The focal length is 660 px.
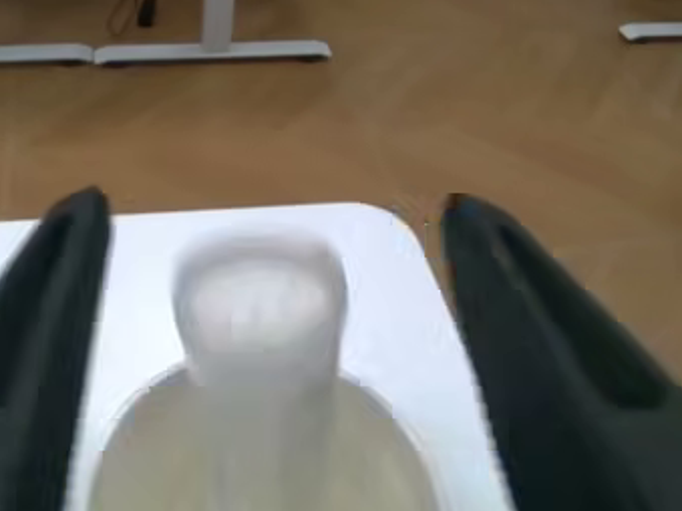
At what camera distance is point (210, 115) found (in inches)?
57.63

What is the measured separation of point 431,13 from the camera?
192.9cm

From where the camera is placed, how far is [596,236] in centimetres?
143.6

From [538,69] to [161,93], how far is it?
1.00 meters

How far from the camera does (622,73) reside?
6.164ft

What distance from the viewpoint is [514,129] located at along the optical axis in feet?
5.35

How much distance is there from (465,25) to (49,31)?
1.15m

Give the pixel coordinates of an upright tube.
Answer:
[256,345]

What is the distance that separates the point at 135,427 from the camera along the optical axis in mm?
144

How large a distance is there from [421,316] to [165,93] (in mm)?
1335

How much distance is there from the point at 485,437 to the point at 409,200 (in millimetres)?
1165

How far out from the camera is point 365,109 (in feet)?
5.20

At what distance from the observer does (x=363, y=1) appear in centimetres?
191.1

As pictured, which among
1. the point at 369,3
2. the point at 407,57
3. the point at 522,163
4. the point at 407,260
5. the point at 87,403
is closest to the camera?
the point at 87,403

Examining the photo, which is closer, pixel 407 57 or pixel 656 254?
pixel 656 254

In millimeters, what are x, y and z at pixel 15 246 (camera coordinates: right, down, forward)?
(-145, -4, 271)

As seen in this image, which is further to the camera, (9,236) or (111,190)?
(111,190)

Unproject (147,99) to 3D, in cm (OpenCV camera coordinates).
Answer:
(-44.8, -36.3, 146.0)
